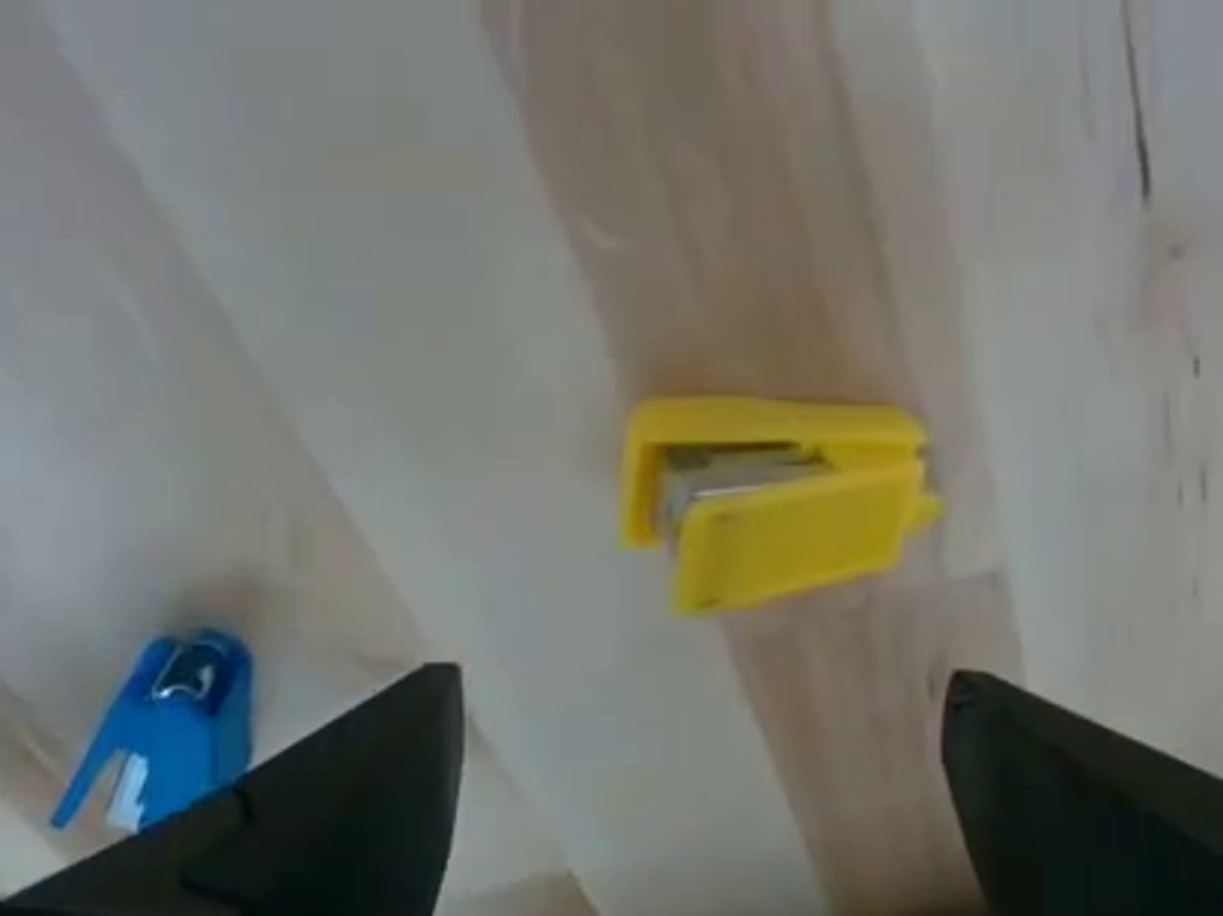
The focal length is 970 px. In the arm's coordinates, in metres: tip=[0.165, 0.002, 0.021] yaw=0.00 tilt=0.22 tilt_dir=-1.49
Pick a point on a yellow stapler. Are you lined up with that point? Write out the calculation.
Yellow stapler: pixel (777, 505)
Where the gripper would land: (703, 636)
Error right in the image ≈ 0.008 m
Error up in the image ≈ 0.017 m
Image right, in the arm's axes = (cos(yaw), sin(yaw)) = (cos(0.00), sin(0.00)) = (1.000, 0.000)
Image up, in the arm's axes = (-sin(yaw), cos(yaw)) = (0.000, 1.000)
Move = error right × image right + error up × image up = 0.008 × (1.000, 0.000) + 0.017 × (0.000, 1.000) = (0.008, 0.017) m
Goal = tip + move = (0.165, 0.002) + (0.008, 0.017) = (0.173, 0.019) m
Distance to move = √(0.008² + 0.017²) = 0.019 m
Lined up (within 0.02 m)? 0.019 < 0.02, so yes
